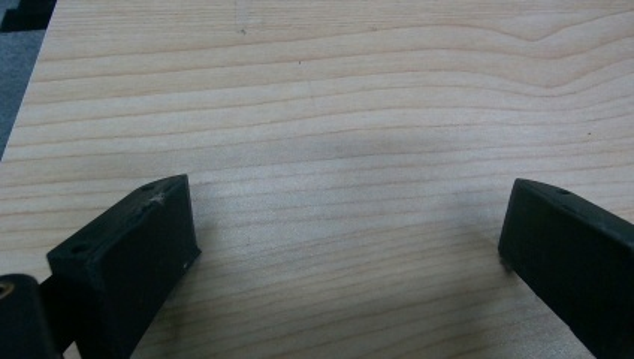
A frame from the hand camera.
range to the spot at (527,255) = 0.082 m
estimated 3D distance, the spot at (346,168) to the spot at (344,72) = 0.044 m
camera-to-spot at (82,33) distance = 0.148 m
the spot at (344,21) observed depth = 0.147 m
less depth (the spot at (435,89) vs the spot at (175,210)) = the spot at (175,210)
distance between the spot at (175,210) and the spot at (82,33) = 0.125 m
